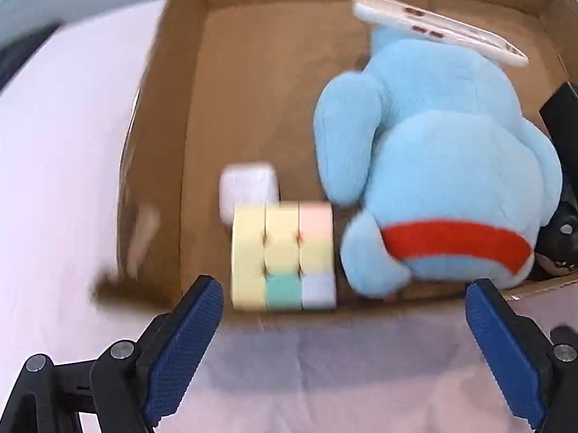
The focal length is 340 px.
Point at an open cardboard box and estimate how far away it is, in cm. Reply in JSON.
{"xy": [162, 121], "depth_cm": 21.0}
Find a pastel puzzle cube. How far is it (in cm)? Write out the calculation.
Position in the image: (285, 255)
Opposite edges: (230, 257), (334, 255)
Apparent size = √((334 − 230)² + (257 − 255)²) = 104 px
Actual size ≈ 5.6 cm
Depth = focal length × actual size / apparent size = 340 × 5.6 / 104 = 18.3 cm
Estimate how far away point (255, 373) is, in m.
0.193
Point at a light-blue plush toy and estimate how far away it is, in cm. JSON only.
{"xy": [439, 156], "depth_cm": 16.7}
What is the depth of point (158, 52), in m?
0.202
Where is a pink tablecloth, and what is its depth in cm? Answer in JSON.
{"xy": [339, 392], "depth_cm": 18.8}
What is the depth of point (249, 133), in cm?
25.2
